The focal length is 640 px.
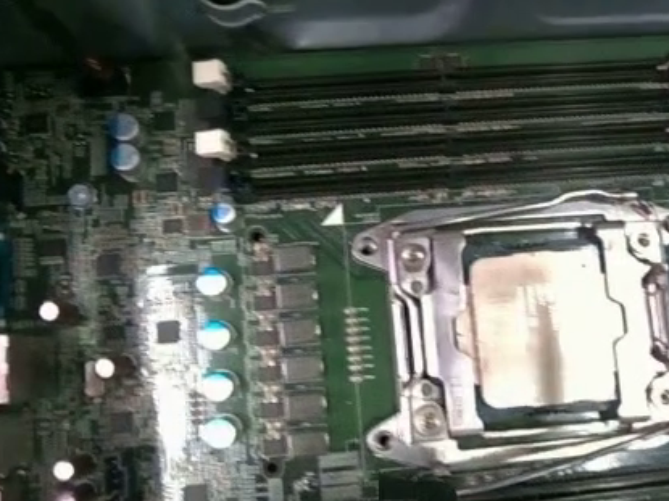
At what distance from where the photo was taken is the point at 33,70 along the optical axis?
201mm

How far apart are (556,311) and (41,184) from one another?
15.6 centimetres

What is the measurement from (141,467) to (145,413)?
1.5cm

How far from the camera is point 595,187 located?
19.2cm

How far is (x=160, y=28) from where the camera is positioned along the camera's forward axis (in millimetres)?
187

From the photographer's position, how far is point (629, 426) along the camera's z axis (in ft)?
0.588

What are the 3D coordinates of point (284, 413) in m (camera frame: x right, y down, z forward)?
(-0.014, 0.045, 0.179)

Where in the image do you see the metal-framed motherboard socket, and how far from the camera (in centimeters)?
(411, 353), 18.2 centimeters

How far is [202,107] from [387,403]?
9.9cm

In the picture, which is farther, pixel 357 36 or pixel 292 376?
pixel 357 36

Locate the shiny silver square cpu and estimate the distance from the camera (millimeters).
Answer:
(532, 332), 180 millimeters

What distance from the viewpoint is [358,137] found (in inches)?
7.66

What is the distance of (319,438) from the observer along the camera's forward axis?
0.177 m

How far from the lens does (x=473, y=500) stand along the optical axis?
0.580 feet

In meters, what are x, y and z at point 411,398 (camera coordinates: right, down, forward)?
(0.022, 0.042, 0.180)

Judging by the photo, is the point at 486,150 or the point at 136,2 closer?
the point at 136,2

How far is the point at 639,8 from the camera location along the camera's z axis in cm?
19.1

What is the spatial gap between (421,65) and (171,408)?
0.419ft
